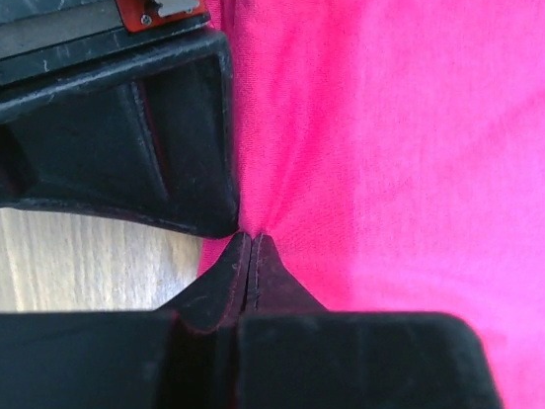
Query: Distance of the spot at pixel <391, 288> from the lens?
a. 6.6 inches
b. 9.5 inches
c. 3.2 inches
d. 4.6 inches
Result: a.
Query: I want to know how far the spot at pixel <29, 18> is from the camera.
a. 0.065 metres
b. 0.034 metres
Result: a.
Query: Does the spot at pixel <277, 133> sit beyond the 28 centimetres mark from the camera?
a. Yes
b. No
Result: b.
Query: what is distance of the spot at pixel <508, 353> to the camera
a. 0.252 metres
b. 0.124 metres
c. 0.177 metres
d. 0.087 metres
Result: c.
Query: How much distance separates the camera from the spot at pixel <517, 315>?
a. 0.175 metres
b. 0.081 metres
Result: a.
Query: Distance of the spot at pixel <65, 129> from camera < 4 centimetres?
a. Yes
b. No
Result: b.
